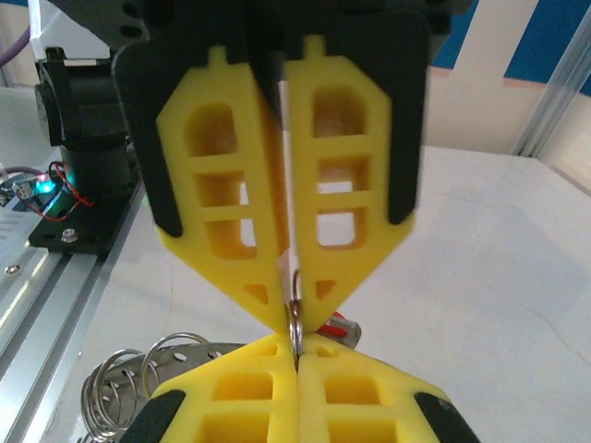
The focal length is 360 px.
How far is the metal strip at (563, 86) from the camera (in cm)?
66.0
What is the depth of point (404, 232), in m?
0.074
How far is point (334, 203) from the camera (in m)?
0.073
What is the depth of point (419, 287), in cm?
36.2
